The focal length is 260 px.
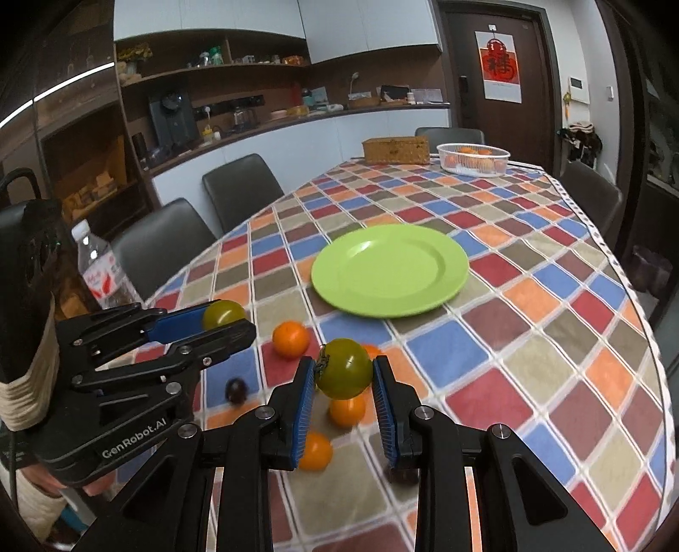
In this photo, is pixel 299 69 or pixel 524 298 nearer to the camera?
pixel 524 298

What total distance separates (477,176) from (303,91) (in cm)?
207.2

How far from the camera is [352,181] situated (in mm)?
771

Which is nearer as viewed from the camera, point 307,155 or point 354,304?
point 354,304

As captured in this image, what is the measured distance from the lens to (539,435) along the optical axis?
0.498ft

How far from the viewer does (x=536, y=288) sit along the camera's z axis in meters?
0.284

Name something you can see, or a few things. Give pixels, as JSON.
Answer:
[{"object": "water bottle", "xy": [100, 266]}]

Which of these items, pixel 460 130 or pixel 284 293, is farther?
pixel 460 130

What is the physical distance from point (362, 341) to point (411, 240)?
0.203 m

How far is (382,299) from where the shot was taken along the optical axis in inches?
12.20

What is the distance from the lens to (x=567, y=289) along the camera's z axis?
0.878 ft

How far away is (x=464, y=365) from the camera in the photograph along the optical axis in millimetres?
228

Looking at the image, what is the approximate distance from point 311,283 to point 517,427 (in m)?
0.312

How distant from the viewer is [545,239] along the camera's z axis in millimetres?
368

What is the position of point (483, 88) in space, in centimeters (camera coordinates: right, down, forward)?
(115.5, -168.2, 142.1)

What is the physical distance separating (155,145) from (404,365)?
62.40 inches

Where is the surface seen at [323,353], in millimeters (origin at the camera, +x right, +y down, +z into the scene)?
(-9, 27, 114)

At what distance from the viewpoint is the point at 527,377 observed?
0.649ft
